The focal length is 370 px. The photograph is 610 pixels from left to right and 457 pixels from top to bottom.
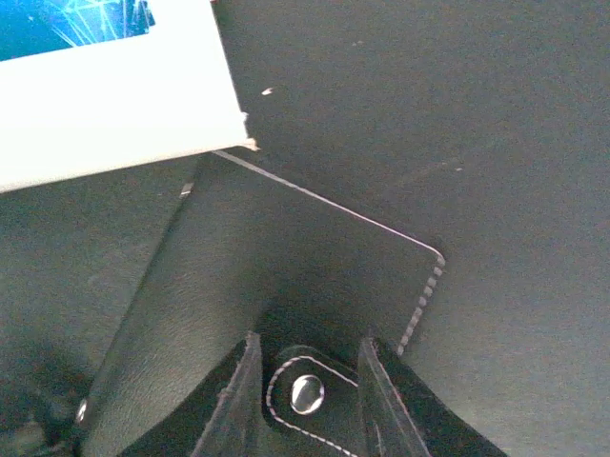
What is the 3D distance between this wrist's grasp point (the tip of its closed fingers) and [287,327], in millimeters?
19

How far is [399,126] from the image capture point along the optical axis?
120mm

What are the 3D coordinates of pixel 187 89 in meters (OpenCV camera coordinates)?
(-0.025, -0.031, 0.081)

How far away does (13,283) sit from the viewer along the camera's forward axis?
4.76 inches

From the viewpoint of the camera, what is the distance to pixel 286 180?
4.72 inches

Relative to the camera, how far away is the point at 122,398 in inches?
4.56

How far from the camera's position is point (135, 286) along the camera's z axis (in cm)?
12.0

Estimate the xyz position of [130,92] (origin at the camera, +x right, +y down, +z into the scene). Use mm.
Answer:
(-37, -30, 81)

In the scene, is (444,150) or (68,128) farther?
(444,150)

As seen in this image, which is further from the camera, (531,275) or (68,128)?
(531,275)

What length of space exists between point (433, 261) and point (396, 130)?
43 millimetres

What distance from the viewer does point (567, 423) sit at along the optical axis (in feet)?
0.38

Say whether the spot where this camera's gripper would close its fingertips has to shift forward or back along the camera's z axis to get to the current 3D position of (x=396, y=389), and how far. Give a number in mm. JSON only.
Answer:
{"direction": "back", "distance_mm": 29}

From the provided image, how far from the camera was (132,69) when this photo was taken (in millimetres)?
77

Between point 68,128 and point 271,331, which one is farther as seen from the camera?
point 271,331

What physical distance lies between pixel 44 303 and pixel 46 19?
0.284 ft

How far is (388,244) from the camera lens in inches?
4.61

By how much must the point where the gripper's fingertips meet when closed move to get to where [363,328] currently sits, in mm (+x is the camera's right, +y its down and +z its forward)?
(16, -3, 18)

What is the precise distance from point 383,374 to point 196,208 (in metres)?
0.08

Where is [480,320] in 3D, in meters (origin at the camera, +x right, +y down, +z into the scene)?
(0.057, 0.029, 0.118)

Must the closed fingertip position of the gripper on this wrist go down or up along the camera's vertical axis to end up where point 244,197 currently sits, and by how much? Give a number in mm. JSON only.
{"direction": "up", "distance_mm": 43}

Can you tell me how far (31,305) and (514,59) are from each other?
6.94 inches

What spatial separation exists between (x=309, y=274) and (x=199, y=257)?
0.04 metres

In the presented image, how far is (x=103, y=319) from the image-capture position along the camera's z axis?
0.394 feet

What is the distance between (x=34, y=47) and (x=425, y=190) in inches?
4.89
